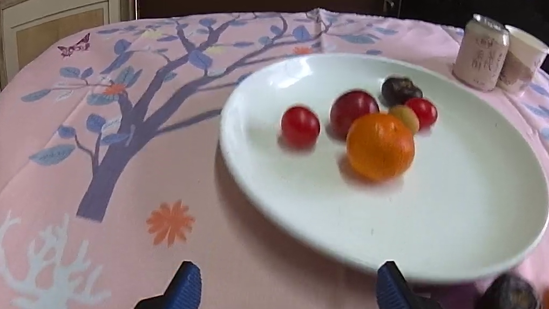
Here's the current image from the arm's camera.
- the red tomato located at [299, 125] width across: 2.8 cm
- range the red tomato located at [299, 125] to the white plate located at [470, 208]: 13.8 cm
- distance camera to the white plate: 21.3 cm
